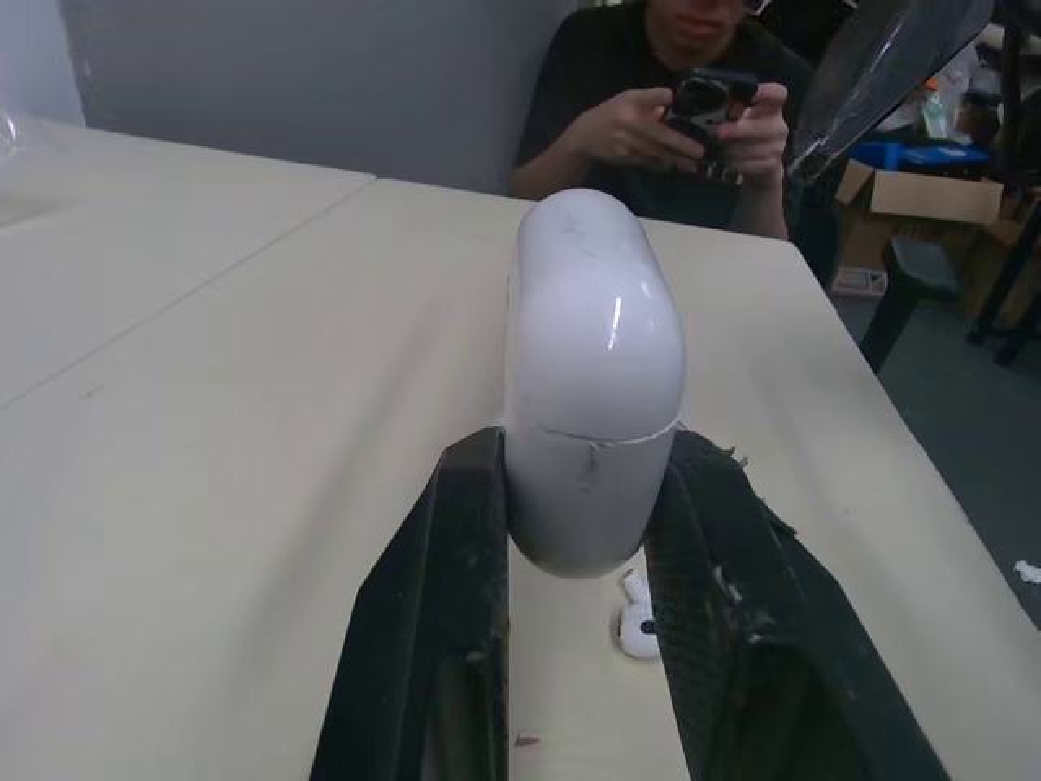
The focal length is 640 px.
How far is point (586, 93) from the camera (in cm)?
81.9
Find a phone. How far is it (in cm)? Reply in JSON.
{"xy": [683, 98], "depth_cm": 57.8}
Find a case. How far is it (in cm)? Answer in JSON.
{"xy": [589, 360], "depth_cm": 6.9}
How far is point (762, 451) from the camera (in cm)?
28.9
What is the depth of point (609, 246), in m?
0.080
